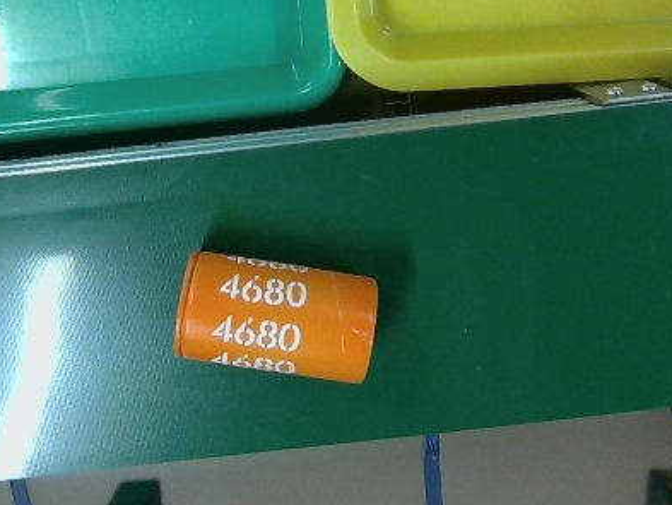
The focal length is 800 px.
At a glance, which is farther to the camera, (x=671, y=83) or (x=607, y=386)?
(x=607, y=386)

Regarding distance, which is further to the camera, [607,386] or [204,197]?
[607,386]

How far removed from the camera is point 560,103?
34.6 cm

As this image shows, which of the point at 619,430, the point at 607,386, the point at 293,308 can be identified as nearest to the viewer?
the point at 293,308

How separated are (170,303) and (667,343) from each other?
0.230 meters

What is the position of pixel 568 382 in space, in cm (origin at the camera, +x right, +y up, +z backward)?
(10.9, -6.1, -37.8)

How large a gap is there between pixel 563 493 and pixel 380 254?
0.750 ft

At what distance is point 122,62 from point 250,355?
16.1 cm

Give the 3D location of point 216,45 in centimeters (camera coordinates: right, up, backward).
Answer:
(-5.9, 10.1, -38.4)

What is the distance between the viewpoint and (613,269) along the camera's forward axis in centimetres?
35.8

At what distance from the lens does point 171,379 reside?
375mm

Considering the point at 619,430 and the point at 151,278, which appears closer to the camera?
the point at 151,278

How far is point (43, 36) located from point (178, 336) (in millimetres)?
166

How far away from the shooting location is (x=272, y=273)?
338 mm

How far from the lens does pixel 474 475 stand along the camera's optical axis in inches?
18.92

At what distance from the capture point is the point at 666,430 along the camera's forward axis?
0.473m

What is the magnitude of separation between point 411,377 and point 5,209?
0.196m

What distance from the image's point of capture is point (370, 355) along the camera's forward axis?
0.372m

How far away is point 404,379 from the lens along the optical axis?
14.83 inches

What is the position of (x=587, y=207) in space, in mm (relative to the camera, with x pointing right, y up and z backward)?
(110, 19, -346)

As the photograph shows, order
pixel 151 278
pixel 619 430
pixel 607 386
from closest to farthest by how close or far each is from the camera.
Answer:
pixel 151 278, pixel 607 386, pixel 619 430

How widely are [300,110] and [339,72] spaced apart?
0.086 feet

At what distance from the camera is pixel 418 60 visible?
0.362m
